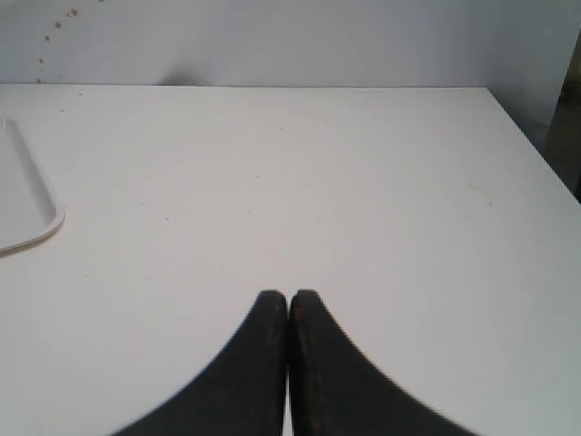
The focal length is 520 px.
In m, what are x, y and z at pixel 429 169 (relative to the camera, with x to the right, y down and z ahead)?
(0.140, -0.049, 0.530)

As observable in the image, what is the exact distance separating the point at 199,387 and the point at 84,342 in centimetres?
29.3

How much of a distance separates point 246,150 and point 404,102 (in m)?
0.240

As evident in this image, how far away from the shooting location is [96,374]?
1.041 feet

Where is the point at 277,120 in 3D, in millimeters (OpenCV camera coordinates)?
(-15, -118, 625)

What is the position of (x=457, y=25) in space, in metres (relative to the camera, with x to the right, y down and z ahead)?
(0.210, -0.241, 0.660)

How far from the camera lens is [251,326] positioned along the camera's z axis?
0.097 meters

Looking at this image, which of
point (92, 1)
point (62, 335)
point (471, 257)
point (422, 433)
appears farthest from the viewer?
point (92, 1)

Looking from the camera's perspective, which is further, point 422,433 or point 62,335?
point 62,335

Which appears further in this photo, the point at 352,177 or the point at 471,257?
the point at 352,177

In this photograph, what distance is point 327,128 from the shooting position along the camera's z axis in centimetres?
60.5

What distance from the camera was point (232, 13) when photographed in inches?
25.51

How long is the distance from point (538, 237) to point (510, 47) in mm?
340

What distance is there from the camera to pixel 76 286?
0.379m

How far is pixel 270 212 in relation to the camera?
46.2cm

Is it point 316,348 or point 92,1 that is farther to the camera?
point 92,1

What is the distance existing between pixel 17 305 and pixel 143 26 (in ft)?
1.383

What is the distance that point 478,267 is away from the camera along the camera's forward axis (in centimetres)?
40.6

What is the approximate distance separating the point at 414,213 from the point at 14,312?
32.5cm

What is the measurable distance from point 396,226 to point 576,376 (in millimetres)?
172

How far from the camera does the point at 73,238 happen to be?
1.398 feet

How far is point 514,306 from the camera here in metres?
0.373

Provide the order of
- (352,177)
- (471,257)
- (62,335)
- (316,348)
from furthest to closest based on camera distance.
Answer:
(352,177) → (471,257) → (62,335) → (316,348)
